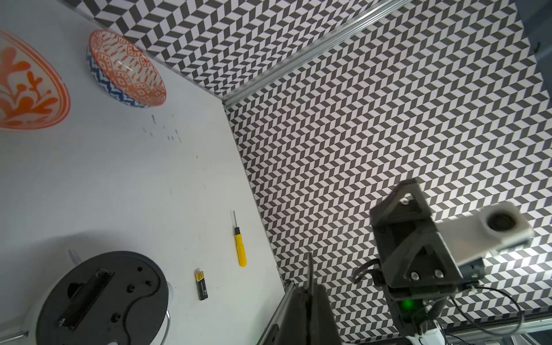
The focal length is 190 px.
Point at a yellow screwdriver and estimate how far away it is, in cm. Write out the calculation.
Pixel: (240, 251)
Endpoints: (234, 211), (243, 266)
Apparent span = √((243 - 234)² + (266 - 211)²) = 56 px
True span ≈ 15.7 cm
Distance = focal length · true span / apparent span = 190 · 15.7 / 56 = 53.3 cm
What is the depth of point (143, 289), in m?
0.257
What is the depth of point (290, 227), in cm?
76.0
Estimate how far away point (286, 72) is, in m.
0.721
